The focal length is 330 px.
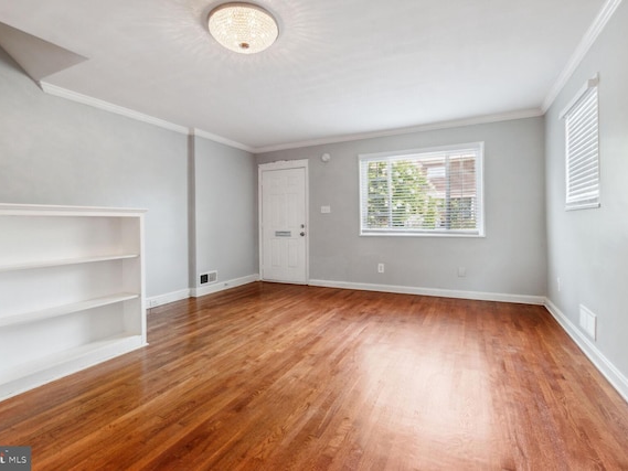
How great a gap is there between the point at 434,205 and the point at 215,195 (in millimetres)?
3307

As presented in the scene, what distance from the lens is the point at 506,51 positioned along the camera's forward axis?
265cm

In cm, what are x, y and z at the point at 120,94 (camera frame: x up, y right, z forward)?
(150, -205, 342)

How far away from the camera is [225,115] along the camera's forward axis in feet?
13.4

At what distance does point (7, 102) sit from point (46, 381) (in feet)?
8.16

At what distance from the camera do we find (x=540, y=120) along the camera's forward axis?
4095mm

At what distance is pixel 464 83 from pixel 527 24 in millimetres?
940

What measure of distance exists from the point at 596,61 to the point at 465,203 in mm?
2279

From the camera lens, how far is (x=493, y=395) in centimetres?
203

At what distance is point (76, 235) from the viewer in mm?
2622

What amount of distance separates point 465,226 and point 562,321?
1.62m

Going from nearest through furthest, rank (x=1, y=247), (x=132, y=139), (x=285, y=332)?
1. (x=1, y=247)
2. (x=285, y=332)
3. (x=132, y=139)

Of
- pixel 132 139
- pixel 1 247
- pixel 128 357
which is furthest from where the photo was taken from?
pixel 132 139

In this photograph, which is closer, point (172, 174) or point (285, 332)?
point (285, 332)

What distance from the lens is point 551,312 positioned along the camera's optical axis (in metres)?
3.76

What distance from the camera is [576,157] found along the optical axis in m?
2.96

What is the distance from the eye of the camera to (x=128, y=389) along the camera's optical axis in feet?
6.91

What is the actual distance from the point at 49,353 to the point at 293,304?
2.53m

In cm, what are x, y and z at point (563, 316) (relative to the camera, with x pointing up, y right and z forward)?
(-81, 251, 334)

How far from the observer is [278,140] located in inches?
212

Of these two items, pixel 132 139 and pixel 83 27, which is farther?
pixel 132 139

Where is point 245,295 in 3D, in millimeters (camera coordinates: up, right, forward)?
(-888, -1026, 4844)

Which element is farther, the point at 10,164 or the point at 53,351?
the point at 10,164
